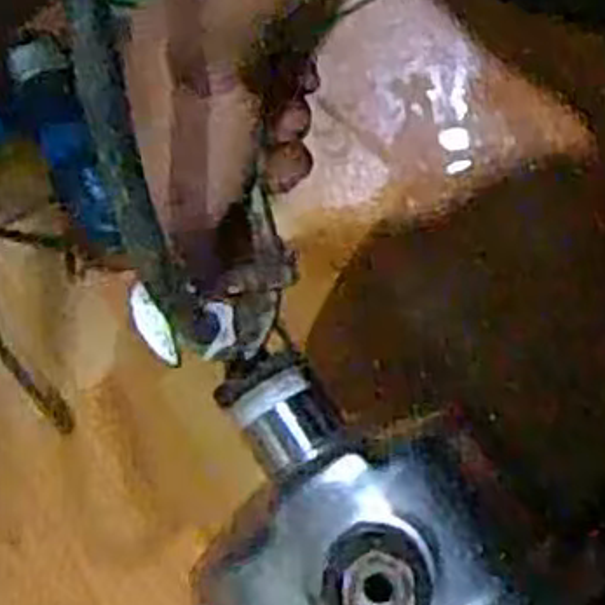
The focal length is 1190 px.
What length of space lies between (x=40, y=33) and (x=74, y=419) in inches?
8.33

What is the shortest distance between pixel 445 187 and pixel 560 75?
9.4cm

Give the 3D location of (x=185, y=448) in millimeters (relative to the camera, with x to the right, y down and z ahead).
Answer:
(-62, 77, 641)

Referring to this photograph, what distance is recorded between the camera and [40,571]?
638 mm

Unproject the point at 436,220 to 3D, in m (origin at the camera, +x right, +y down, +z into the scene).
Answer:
(0.075, -0.046, 0.655)

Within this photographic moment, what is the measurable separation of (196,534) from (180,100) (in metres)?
0.297

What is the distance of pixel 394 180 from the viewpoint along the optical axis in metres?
0.659

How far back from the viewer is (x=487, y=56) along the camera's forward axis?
26.40 inches

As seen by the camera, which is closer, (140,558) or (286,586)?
(286,586)

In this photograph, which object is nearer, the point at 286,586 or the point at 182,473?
the point at 286,586

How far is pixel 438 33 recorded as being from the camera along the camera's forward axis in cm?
67.2

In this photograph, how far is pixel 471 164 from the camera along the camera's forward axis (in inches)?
25.81

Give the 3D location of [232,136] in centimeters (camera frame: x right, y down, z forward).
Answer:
(-2.4, -5.7, 40.5)

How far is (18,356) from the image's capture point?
658 mm

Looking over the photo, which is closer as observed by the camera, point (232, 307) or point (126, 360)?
point (232, 307)

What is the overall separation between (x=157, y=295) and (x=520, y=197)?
0.260 metres

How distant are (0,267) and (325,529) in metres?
0.279

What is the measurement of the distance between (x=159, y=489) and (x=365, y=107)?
23.8 centimetres

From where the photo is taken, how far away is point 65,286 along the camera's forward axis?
25.85 inches

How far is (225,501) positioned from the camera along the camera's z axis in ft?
2.065

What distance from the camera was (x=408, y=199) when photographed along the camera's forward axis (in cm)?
65.6
